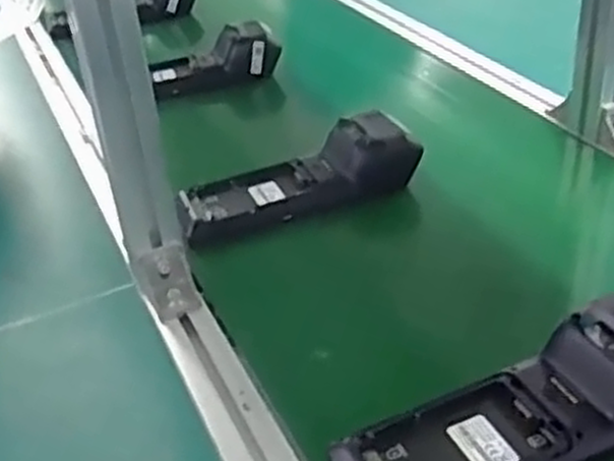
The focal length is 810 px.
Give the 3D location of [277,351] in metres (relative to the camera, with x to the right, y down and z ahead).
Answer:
(-0.029, 0.118, 0.792)

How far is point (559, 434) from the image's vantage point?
1.562 feet

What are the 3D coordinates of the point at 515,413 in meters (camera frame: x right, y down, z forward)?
(0.127, 0.112, 0.497)

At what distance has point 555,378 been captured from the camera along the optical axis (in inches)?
20.01

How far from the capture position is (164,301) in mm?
620

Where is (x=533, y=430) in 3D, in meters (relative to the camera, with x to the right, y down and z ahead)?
(0.135, 0.119, 0.486)

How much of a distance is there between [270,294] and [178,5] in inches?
22.44

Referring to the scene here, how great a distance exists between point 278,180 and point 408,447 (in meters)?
0.333

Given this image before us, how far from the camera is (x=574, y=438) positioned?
18.51 inches

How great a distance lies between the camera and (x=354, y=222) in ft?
2.480

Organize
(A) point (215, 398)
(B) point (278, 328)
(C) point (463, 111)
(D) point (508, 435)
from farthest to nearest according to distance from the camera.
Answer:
1. (C) point (463, 111)
2. (B) point (278, 328)
3. (A) point (215, 398)
4. (D) point (508, 435)

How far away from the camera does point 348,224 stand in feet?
2.478

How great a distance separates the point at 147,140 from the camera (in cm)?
58.3

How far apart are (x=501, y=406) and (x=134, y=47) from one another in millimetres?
332

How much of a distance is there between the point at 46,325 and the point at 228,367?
15.1 centimetres

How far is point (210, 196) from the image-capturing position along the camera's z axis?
2.414 feet

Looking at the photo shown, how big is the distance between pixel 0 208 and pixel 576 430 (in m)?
0.570

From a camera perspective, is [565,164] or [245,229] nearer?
[245,229]

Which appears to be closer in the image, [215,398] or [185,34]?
[215,398]

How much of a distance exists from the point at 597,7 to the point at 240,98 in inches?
17.41

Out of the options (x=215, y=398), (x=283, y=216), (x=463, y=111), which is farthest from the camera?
(x=463, y=111)

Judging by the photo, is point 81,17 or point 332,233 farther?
point 332,233

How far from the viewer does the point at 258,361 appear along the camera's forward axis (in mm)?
791
